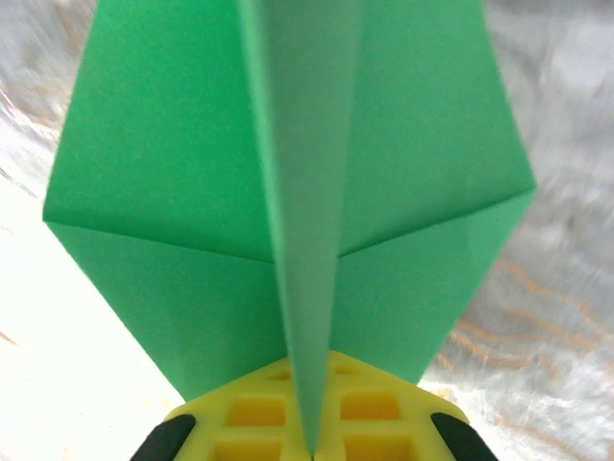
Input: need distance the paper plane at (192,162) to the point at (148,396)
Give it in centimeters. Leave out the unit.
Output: 9.0
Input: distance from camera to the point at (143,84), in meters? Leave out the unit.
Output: 0.068
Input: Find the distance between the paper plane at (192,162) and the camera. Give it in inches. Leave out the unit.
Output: 2.7
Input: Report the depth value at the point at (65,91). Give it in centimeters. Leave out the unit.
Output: 9.6
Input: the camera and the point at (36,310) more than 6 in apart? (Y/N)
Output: N
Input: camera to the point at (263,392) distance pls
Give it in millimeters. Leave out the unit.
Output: 71
